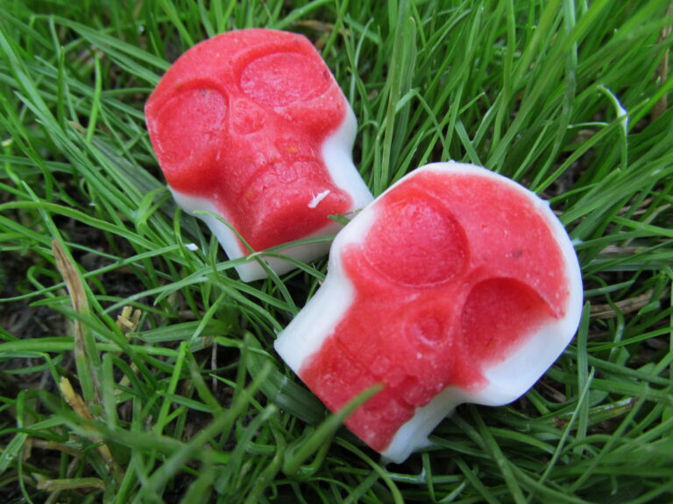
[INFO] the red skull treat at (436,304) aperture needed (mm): 27
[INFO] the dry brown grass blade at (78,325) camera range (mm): 91
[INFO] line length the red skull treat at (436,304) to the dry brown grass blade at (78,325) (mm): 39
